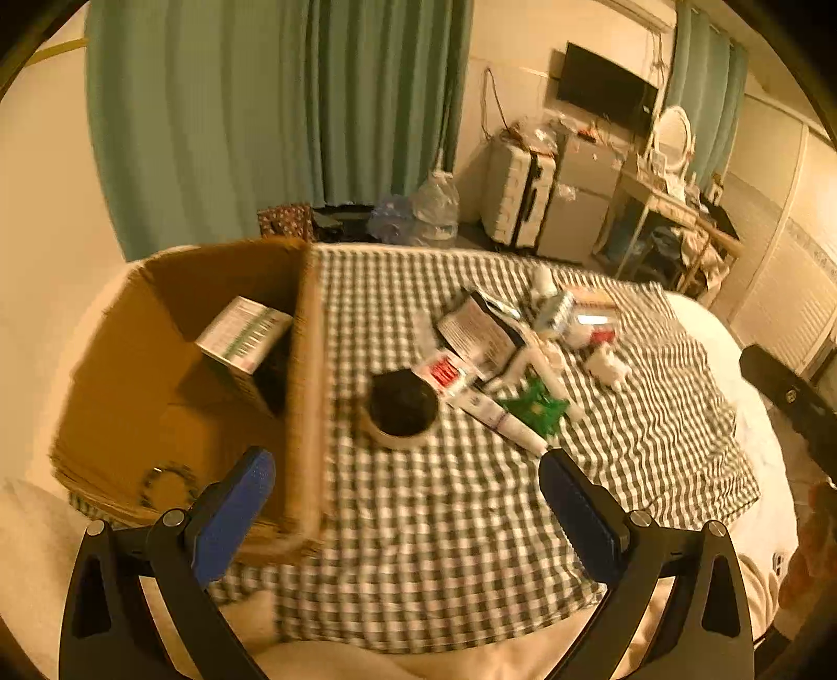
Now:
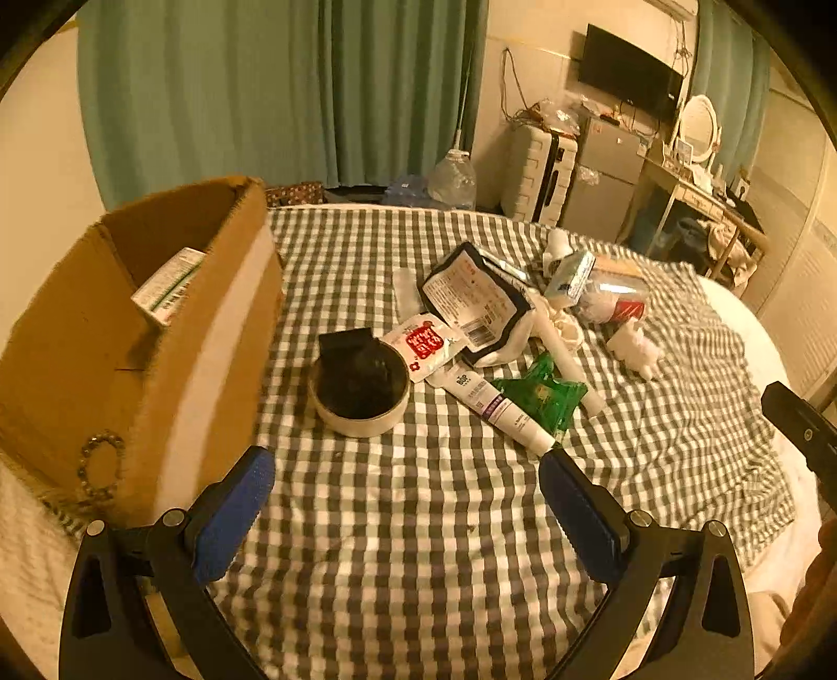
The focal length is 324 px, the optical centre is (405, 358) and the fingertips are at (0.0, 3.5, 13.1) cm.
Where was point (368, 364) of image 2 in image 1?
[410, 396]
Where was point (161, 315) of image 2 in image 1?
[237, 362]
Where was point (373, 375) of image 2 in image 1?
[414, 403]
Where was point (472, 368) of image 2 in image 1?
[482, 391]
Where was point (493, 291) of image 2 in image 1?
[495, 331]
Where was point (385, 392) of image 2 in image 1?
[423, 416]
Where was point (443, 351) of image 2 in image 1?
[460, 381]
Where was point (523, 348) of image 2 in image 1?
[520, 374]
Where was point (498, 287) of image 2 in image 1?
[500, 328]
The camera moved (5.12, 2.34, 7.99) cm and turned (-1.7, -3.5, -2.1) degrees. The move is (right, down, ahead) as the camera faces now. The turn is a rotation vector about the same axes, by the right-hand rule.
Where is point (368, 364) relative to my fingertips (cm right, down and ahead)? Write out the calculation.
Match in image 1: (410, 396)
Lens distortion: small
Without the rotation = (410, 396) rotated by (1.7, 3.5, 2.1) degrees = (429, 387)
Parallax in x = 429 - 368 = 61 px
Pixels from centre = 429 - 405 = 24 px
Depth = (focal length · move right - pixels from centre · move ahead) / parallax = (324 · 5.12 - 24 · 7.99) / 61 = (1658.88 - 191.76) / 61 = 1467.12 / 61 = 24.1 cm
Right of the camera = (x - centre x) · depth / focal length = (368 - 405) · 24.1 / 324 = -2.8 cm
Down from the camera = (y - centre y) · depth / focal length = (364 - 358) · 24.1 / 324 = 0.4 cm
Offset = (right, down, depth) - fingertips = (-2.8, 0.4, 24.1) - (0.0, 3.5, 13.1) = (-2.8, -3.1, 11.0) cm
Between the fingers? no
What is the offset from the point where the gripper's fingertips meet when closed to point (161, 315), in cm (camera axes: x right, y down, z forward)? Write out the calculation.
Match in image 1: (237, 362)
Lens distortion: too large to triangulate
Depth by eye ≈ 19.2 cm
Right of the camera ≈ -18.4 cm
Down from the camera ≈ -3.2 cm
Offset = (right, down, depth) - fingertips = (-18.4, -3.2, 19.2) - (0.0, 3.5, 13.1) = (-18.4, -6.7, 6.1) cm
Between the fingers? no
